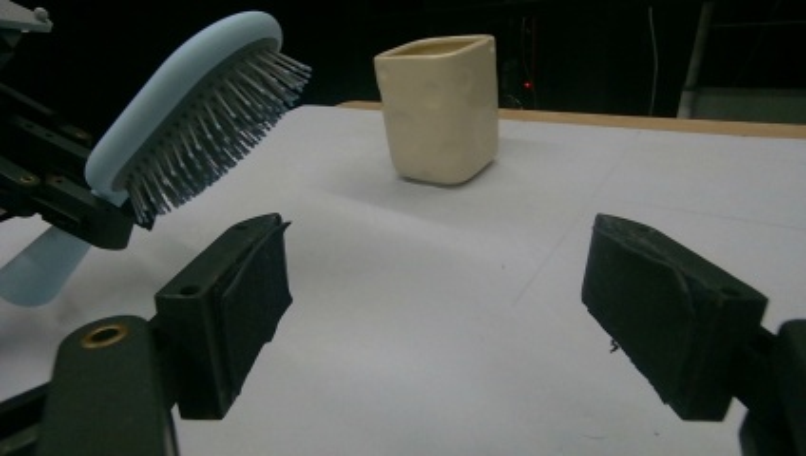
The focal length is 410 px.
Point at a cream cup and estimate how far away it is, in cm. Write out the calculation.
Pixel: (438, 107)
Edges: (383, 114), (497, 108)
Span in pixels = sqrt((497 - 383)^2 + (114 - 108)^2) = 114 px
True span ≈ 9.5 cm
Depth = focal length * true span / span in pixels = 410 * 9.5 / 114 = 34.2 cm
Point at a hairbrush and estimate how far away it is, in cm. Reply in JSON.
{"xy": [185, 114], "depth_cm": 17.2}
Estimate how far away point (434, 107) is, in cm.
31.3
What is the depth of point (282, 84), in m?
0.187
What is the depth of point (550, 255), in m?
0.253
